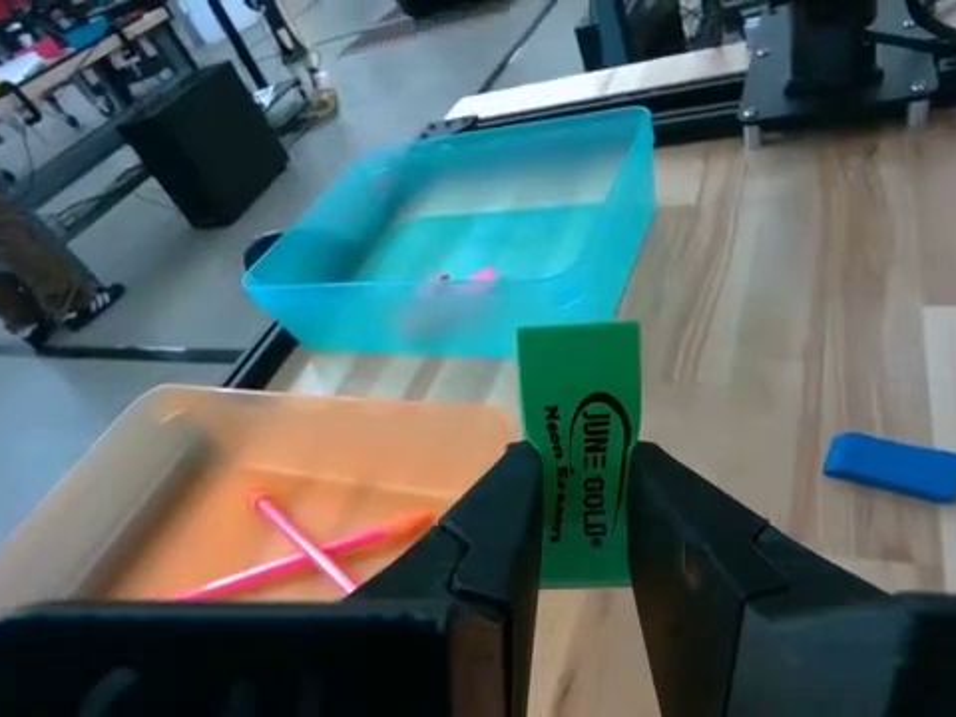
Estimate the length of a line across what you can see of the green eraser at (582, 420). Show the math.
Real size ~ 4.4 cm
Edges: (577, 325), (591, 588)
Size in pixels = sqrt((591 - 577)**2 + (588 - 325)**2) = 263 px
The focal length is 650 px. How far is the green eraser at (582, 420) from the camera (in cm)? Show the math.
Depth = focal length * real size / size in pixels = 650 * 4.4 / 263 = 10.9 cm
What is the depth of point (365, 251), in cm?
53.3
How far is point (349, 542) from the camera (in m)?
0.321
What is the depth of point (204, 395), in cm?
36.4
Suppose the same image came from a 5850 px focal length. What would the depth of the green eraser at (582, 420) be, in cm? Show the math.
Depth = focal length * real size / size in pixels = 5850 * 4.4 / 263 = 97.9 cm
